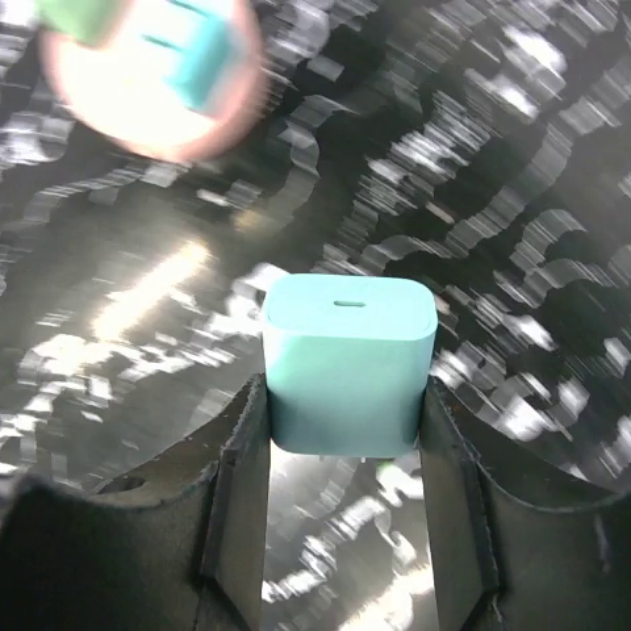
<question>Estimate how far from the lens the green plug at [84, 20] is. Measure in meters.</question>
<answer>0.237</answer>
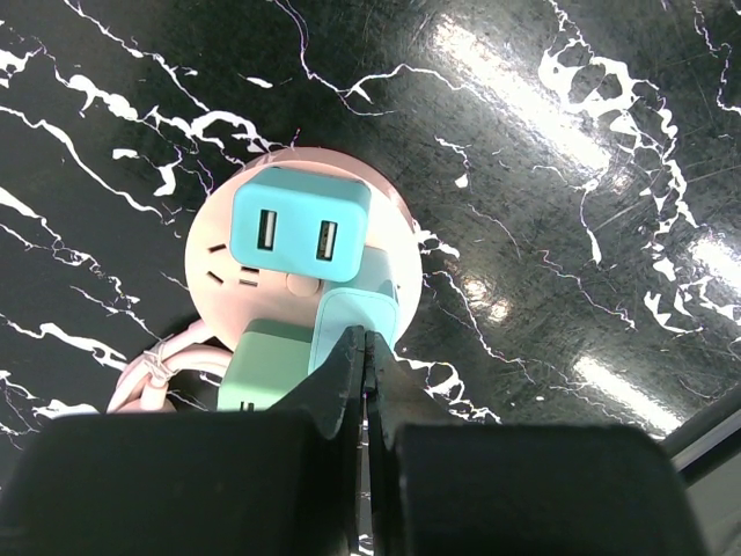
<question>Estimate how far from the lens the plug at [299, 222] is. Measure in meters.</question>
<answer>0.133</answer>
